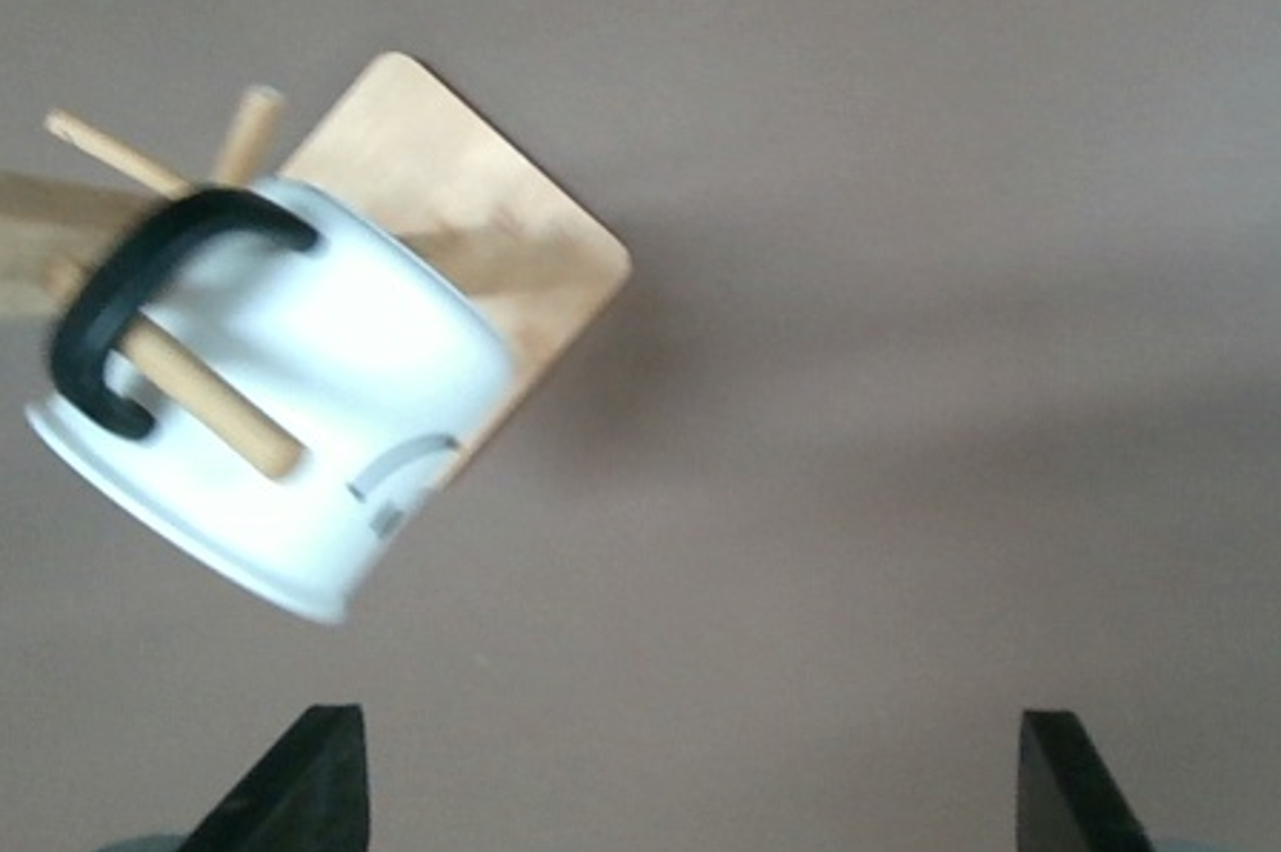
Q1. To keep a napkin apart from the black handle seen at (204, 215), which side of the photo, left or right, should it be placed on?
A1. right

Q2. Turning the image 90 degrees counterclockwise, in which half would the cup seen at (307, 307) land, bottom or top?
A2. bottom

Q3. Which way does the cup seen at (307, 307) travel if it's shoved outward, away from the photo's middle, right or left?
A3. left

